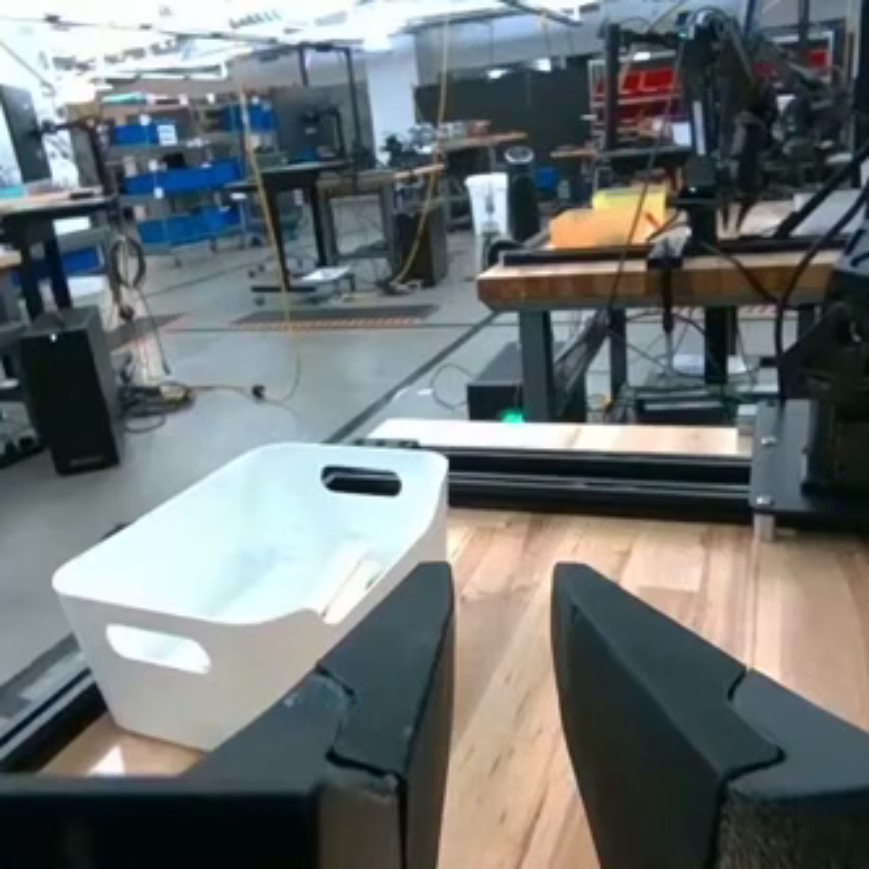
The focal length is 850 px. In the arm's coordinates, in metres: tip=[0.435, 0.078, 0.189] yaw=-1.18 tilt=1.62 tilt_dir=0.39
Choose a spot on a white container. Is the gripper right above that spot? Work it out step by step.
White container: pixel (257, 588)
Going straight down, the gripper lands: below the picture
Gap right in the picture ≈ -0.138 m
Gap up in the picture ≈ 0.379 m
Picture right, in the arm's axes = (cos(yaw), sin(yaw)) = (cos(-1.18), sin(-1.18)) = (0.381, -0.925)
Picture up, in the arm's axes = (-sin(yaw), cos(yaw)) = (0.925, 0.381)
Move = gap right × picture right + gap up × picture up = -0.138 × (0.381, -0.925) + 0.379 × (0.925, 0.381) = (0.298, 0.272) m
New position = tip + move = (0.435, 0.078) + (0.298, 0.272) = (0.733, 0.350) m
Length of the move = √(0.298² + 0.272²) = 0.403 m
Lined up (within 0.02 m)? 0.403 ≥ 0.02, so no
